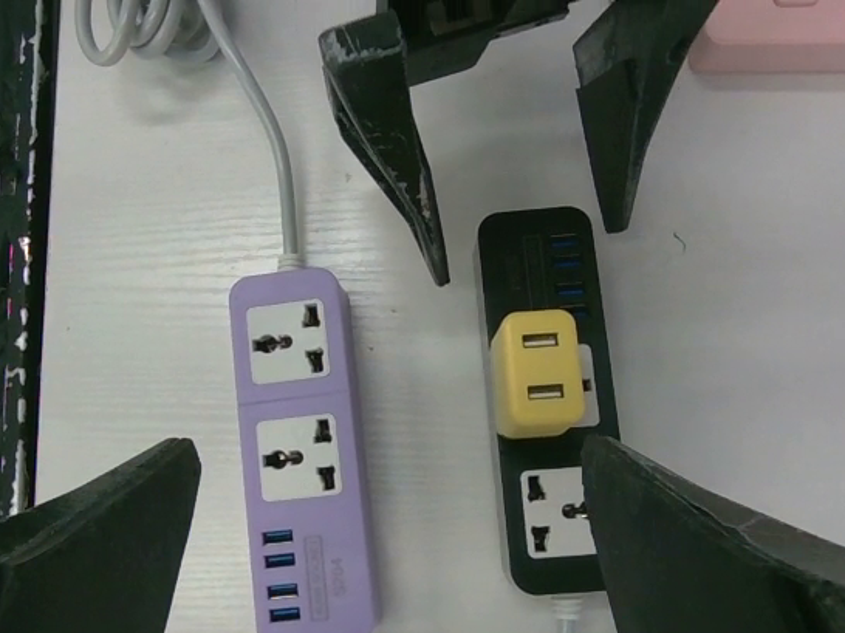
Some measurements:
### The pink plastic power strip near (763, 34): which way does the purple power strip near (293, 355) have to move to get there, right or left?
right

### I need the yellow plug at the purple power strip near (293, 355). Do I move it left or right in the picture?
left

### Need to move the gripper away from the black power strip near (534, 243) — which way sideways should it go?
left

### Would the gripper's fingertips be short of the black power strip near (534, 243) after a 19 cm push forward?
no

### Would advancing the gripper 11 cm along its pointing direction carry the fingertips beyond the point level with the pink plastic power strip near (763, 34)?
no

